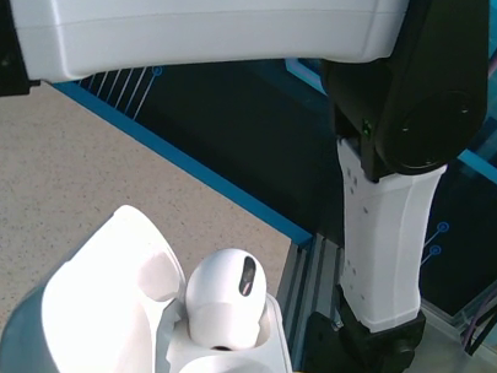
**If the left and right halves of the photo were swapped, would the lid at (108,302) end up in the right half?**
yes

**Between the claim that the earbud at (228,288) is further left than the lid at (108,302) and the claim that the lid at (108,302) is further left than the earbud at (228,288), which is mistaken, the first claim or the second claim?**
the first claim

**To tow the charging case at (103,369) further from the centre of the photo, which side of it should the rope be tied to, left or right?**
left

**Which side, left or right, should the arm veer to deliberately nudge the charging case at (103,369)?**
left

